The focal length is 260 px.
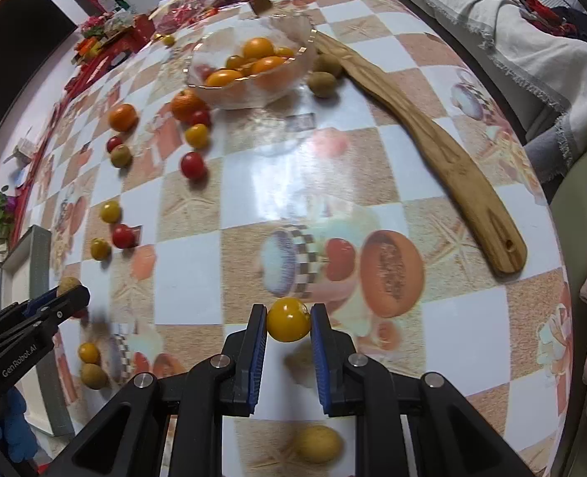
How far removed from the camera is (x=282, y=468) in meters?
0.12

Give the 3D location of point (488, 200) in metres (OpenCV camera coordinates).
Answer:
(0.126, -0.026, 0.129)

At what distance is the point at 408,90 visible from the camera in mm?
175

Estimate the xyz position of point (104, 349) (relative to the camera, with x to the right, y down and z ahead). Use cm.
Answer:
(-17.6, 10.2, 17.4)

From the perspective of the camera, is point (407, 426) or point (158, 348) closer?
point (407, 426)

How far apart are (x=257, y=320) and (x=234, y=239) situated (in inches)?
3.32

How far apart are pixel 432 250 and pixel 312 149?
0.11 m

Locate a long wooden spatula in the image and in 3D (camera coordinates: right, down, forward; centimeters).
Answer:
(430, 148), at (9.4, -6.2, 14.9)

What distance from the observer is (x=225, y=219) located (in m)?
0.18

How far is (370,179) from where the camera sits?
0.17m

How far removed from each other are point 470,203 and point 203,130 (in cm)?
20.9

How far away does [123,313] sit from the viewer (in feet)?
0.58

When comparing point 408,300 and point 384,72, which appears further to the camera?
point 384,72

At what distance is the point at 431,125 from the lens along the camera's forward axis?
0.503 ft

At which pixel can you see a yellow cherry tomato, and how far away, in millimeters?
(288, 320), 105 millimeters

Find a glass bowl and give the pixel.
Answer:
(293,75)

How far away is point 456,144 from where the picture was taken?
0.475ft

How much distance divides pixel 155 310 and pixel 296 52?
27.1 centimetres

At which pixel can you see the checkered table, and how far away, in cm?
[335, 164], 17.4 cm

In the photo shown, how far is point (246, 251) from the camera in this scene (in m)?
0.17

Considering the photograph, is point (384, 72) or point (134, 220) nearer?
point (384, 72)
